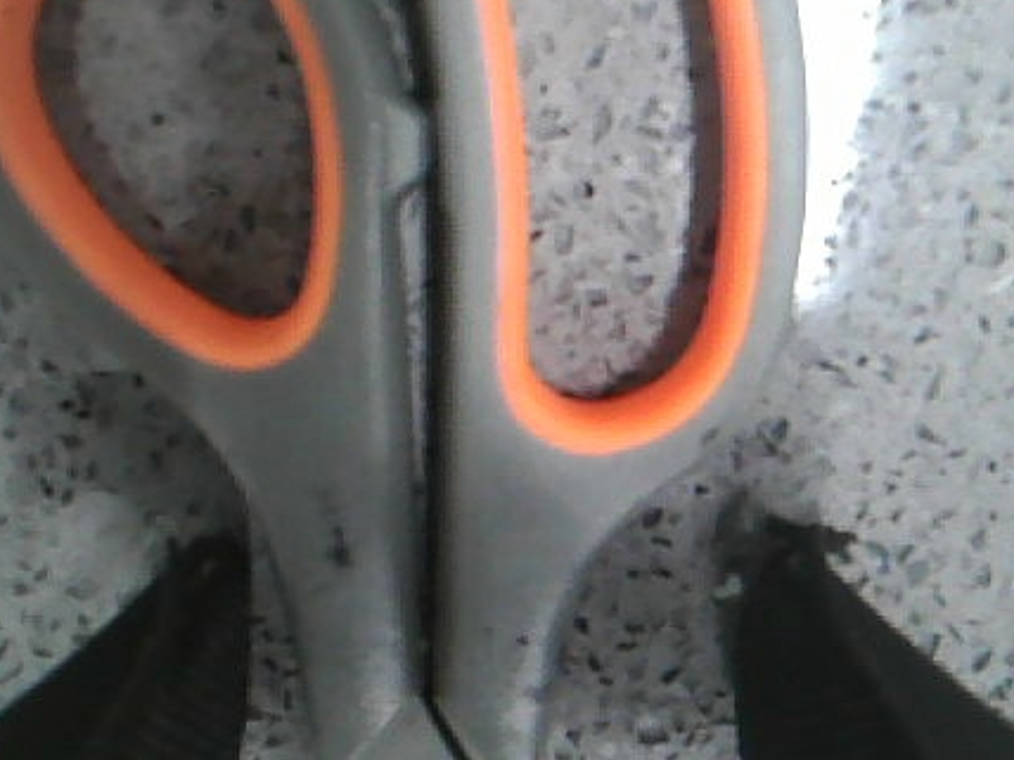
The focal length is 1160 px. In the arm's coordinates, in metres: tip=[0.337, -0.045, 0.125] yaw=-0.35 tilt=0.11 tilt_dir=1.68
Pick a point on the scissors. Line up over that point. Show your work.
Scissors: pixel (427, 604)
Where the gripper would land: (495, 628)
Gap right in the picture ≈ -0.006 m
Gap up in the picture ≈ 0.002 m
Picture right, in the arm's axes = (cos(yaw), sin(yaw)) = (cos(-0.35), sin(-0.35)) = (0.939, -0.343)
Picture up, in the arm's axes = (-sin(yaw), cos(yaw)) = (0.343, 0.939)
Move = gap right · picture right + gap up · picture up = -0.006 · (0.939, -0.343) + 0.002 · (0.343, 0.939) = (-0.005, 0.004) m
New position = tip + move = (0.337, -0.045) + (-0.005, 0.004) = (0.332, -0.041) m
Length of the move = √((-0.005)² + 0.004²) = 0.006 m
Lined up to begin with (within 0.02 m)? 0.006 < 0.02, so yes
